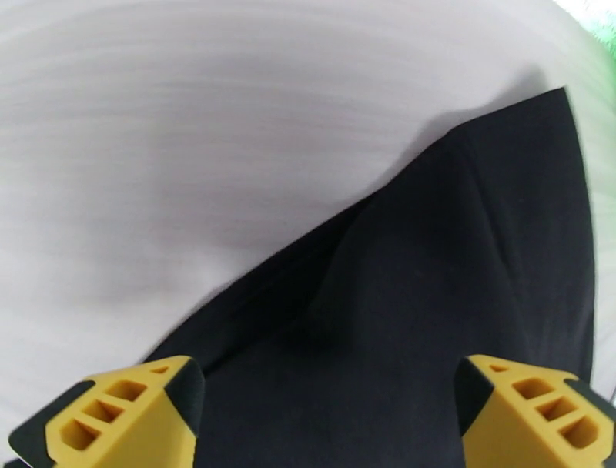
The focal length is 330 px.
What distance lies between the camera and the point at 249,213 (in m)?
0.122

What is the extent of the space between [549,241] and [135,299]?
233mm

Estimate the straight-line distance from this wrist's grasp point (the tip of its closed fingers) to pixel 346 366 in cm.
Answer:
4.5

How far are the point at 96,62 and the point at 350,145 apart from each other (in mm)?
120

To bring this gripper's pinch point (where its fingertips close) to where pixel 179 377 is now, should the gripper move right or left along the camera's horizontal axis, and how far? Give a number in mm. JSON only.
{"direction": "left", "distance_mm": 43}

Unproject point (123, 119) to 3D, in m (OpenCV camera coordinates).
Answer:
(-0.078, -0.042, 0.104)

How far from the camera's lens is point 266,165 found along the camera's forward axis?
0.402ft

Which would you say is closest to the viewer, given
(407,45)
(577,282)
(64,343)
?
(64,343)

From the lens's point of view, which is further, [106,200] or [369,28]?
[369,28]

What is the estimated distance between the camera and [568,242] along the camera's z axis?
178mm

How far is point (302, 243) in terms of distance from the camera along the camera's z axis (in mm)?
128

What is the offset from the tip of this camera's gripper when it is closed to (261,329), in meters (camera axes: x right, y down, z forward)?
(-0.026, -0.006, 0.035)

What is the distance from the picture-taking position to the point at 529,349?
0.173 metres

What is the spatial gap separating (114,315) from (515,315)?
210 millimetres

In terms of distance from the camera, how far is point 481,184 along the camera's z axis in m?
0.148

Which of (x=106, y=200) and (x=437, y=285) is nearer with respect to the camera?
(x=106, y=200)

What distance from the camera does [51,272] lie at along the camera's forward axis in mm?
98

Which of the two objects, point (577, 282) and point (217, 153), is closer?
point (217, 153)

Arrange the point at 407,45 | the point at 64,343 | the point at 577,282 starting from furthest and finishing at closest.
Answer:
the point at 577,282 > the point at 407,45 > the point at 64,343

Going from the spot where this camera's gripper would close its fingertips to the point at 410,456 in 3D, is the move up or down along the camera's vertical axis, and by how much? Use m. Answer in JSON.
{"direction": "down", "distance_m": 0.088}

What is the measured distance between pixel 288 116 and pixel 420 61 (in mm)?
75

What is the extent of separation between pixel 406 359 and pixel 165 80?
0.162 metres

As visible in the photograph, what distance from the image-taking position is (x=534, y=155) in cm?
16.0

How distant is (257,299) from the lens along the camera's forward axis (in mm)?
124

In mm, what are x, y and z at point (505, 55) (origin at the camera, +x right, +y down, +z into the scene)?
(119, -109, 158)

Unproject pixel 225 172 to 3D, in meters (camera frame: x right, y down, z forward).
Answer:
(-0.036, -0.020, 0.118)

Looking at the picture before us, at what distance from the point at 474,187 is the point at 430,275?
49 mm
